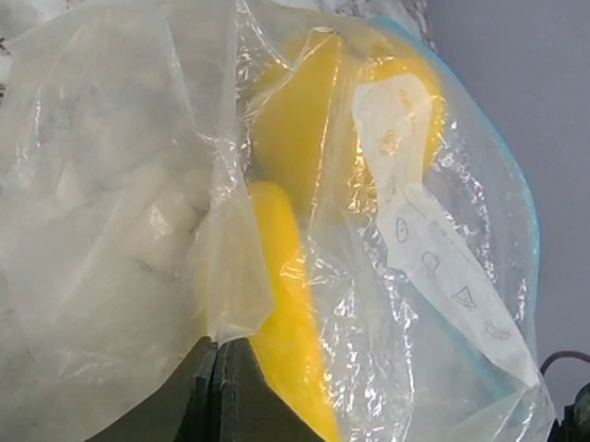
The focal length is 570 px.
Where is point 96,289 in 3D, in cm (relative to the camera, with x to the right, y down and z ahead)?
(-5.6, 1.9, 15.6)

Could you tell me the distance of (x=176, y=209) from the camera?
0.18m

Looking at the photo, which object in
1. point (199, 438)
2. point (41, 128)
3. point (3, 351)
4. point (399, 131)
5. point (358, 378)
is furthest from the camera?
point (399, 131)

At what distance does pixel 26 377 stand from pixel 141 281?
1.70 inches

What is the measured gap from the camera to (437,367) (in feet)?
0.67

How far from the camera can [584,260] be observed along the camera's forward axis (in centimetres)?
71.4

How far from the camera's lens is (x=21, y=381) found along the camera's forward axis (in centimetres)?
13.4

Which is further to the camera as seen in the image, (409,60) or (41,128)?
(409,60)

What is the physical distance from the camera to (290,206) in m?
0.20

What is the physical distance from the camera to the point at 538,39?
0.67m

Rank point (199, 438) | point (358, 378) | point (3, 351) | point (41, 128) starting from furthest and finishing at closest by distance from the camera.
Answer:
1. point (358, 378)
2. point (41, 128)
3. point (3, 351)
4. point (199, 438)

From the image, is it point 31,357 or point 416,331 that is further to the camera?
point 416,331

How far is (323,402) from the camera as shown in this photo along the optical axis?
0.17 metres

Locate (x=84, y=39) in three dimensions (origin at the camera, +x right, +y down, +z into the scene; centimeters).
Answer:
(-6.5, -5.6, 17.6)

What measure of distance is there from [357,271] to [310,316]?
0.095 ft

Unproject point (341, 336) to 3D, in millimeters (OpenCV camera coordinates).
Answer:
(15, 38, 186)

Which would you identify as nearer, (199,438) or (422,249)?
(199,438)

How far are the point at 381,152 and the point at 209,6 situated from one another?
8.1 centimetres

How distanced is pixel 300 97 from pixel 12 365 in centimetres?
12.8

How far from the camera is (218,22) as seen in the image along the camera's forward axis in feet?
0.68

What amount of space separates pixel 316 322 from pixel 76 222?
0.260 ft

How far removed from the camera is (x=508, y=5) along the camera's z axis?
0.67m

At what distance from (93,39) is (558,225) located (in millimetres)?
660
